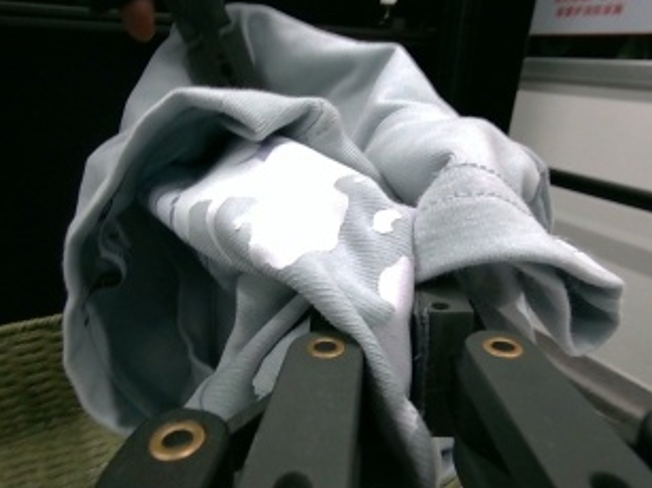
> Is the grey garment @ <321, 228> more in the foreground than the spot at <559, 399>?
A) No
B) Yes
A
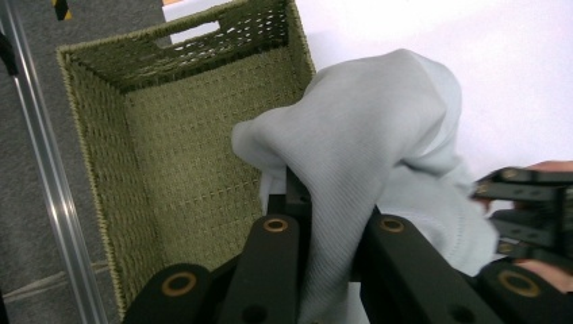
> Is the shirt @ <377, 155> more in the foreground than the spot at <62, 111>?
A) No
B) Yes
B
